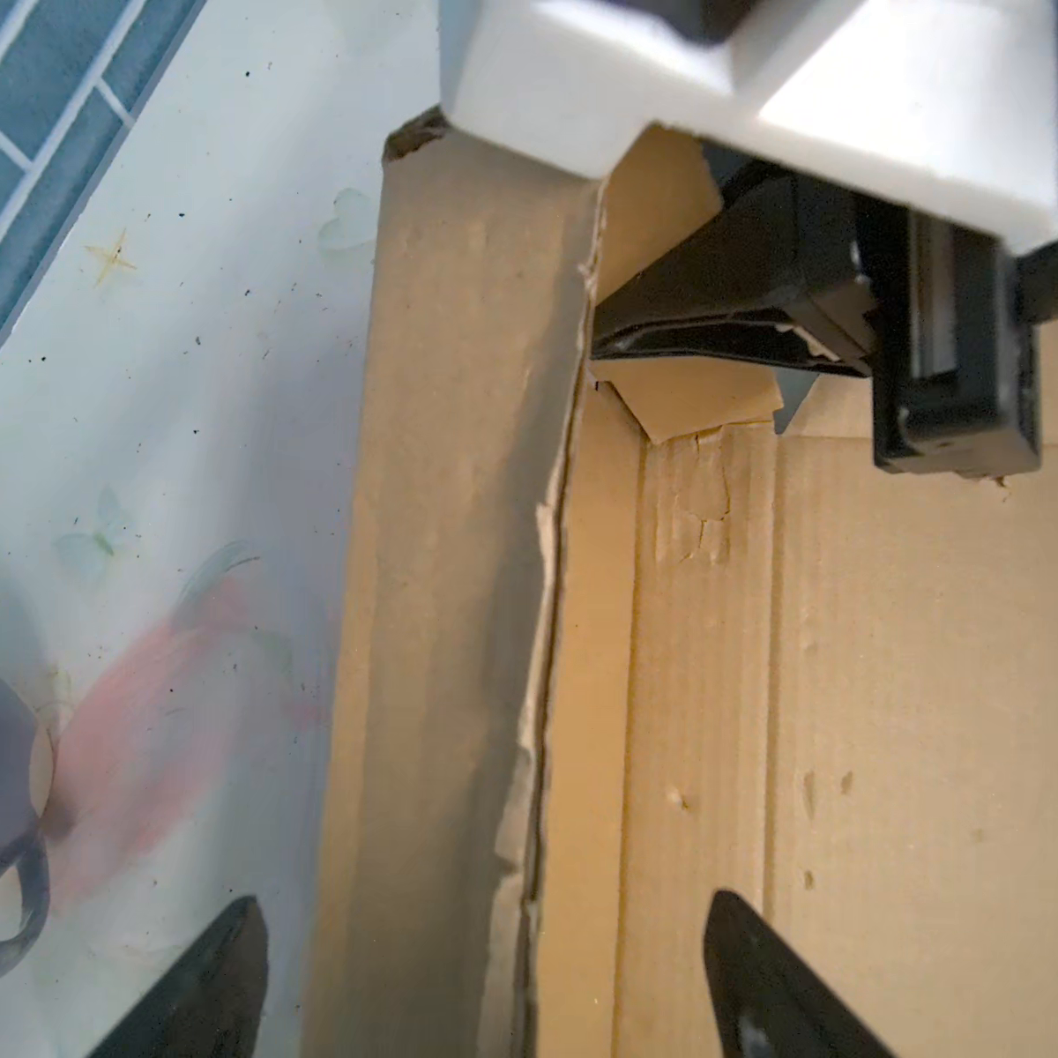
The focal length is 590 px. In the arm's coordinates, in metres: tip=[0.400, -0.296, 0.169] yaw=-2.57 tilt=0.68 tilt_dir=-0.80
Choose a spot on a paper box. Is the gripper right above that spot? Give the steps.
Paper box: pixel (941, 685)
Going straight down, the gripper lands at: (534, 790)
Offset right in the picture ≈ 0.153 m
Offset up in the picture ≈ 0.037 m
Picture right, in the arm's axes = (cos(yaw), sin(yaw)) = (cos(-2.57), sin(-2.57)) = (-0.841, -0.541)
Picture up, in the arm's axes = (-sin(yaw), cos(yaw)) = (0.541, -0.841)
Move = offset right · picture right + offset up · picture up = 0.153 · (-0.841, -0.541) + 0.037 · (0.541, -0.841) = (-0.109, -0.114) m
New position = tip + move = (0.400, -0.296) + (-0.109, -0.114) = (0.291, -0.410) m
Distance to move = √((-0.109)² + (-0.114)²) = 0.158 m
Lined up (within 0.02 m)? 0.158 ≥ 0.02, so no
